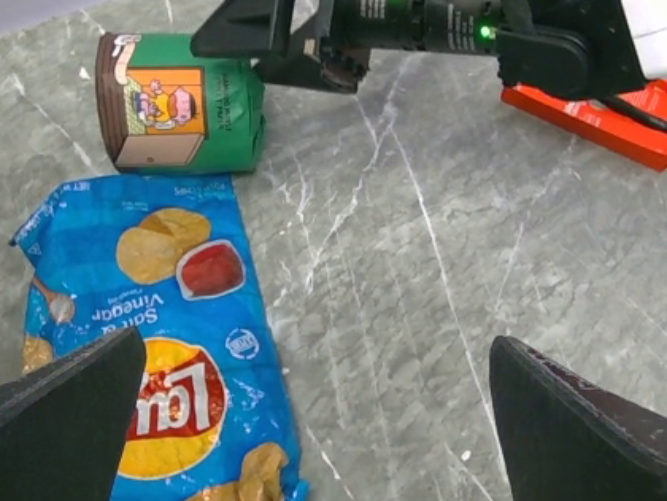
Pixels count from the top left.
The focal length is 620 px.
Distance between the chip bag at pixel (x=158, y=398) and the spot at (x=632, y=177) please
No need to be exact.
46 cm
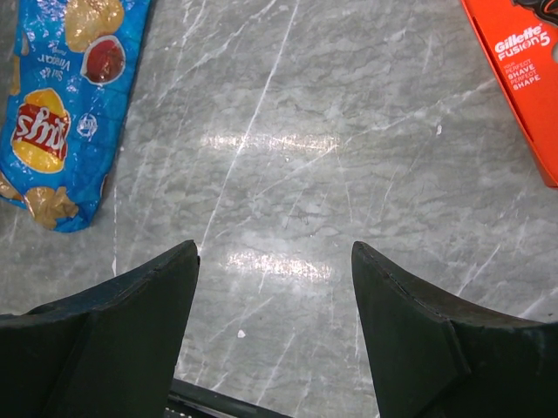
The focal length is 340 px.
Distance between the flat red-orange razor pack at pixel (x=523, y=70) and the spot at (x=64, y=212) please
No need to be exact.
45 cm
